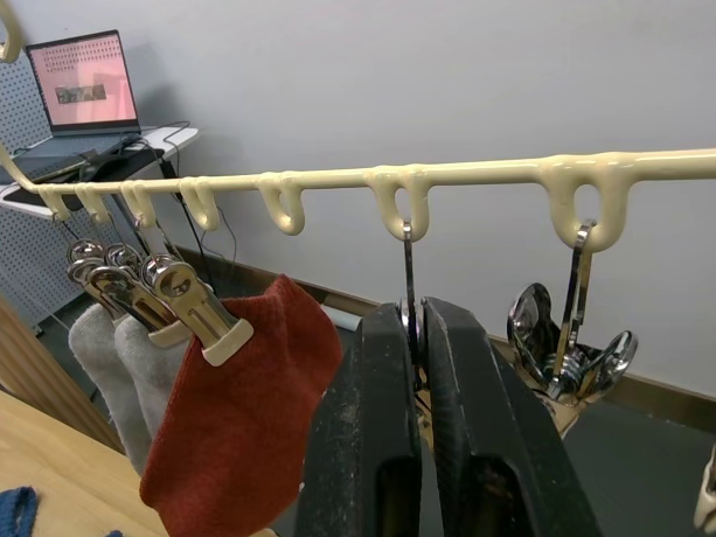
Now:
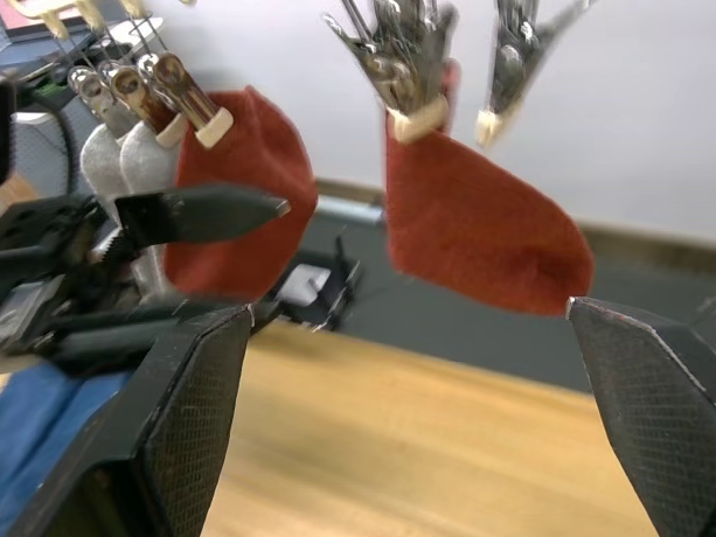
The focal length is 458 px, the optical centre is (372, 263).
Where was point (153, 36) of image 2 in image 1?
[186, 145]
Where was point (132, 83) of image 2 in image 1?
[108, 284]
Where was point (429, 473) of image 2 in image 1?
out of view
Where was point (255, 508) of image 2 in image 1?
out of view
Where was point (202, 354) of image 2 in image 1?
on the gripper
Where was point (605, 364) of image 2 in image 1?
on the gripper
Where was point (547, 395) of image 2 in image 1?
out of view
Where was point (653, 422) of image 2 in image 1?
on the gripper
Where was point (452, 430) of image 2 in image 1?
out of view
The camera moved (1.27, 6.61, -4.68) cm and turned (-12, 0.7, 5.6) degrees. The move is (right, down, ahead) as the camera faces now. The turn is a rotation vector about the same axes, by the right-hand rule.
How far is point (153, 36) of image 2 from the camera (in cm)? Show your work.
Same point in image 1: (186, 145)
Lens distortion: small
With the camera's turn undone = (186, 145) rotated by (12, -0.7, -5.6) degrees = (148, 56)
Parallax in y = 56 - 36 = 20 px
Pixels from centre = 56 - 263 = -207 px
Depth = (focal length * move down - pixels from centre * move ahead) / parallax = (458 * 6.61 - (-207) * (-4.68)) / 20 = (3027.38 - 968.76) / 20 = 2058.62 / 20 = 102.9 cm
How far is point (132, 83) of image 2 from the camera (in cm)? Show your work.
Same point in image 1: (108, 284)
Lens distortion: small
With the camera's turn undone = (108, 284) rotated by (12, -0.7, -5.6) degrees = (97, 214)
Parallax in y = 214 - 83 = 131 px
Pixels from centre = 214 - 263 = -49 px
Depth = (focal length * move down - pixels from centre * move ahead) / parallax = (458 * 6.61 - (-49) * (-4.68)) / 131 = (3027.38 - 229.32) / 131 = 2798.06 / 131 = 21.4 cm
